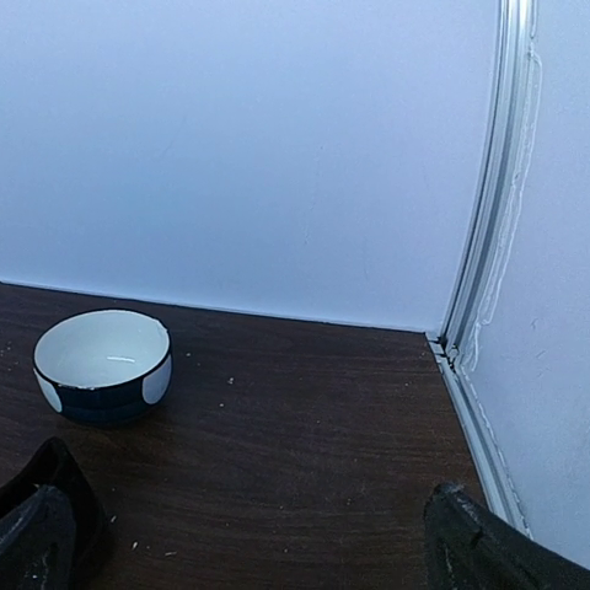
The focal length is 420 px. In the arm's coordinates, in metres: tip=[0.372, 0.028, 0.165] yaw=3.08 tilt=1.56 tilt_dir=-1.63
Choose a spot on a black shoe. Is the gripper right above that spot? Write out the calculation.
Black shoe: pixel (53, 466)
Going straight down, the gripper lands: below the image
Error right in the image ≈ -0.101 m
Error up in the image ≈ 0.080 m
Image right, in the arm's axes = (cos(yaw), sin(yaw)) = (cos(3.08), sin(3.08)) = (-0.998, 0.062)
Image up, in the arm's axes = (-sin(yaw), cos(yaw)) = (-0.062, -0.998)
Move = error right × image right + error up × image up = -0.101 × (-0.998, 0.062) + 0.080 × (-0.062, -0.998) = (0.096, -0.086) m
Goal = tip + move = (0.372, 0.028) + (0.096, -0.086) = (0.468, -0.058) m
Length of the move = √(0.096² + (-0.086)²) = 0.129 m
Lined up (within 0.02 m)? 0.129 ≥ 0.02, so no
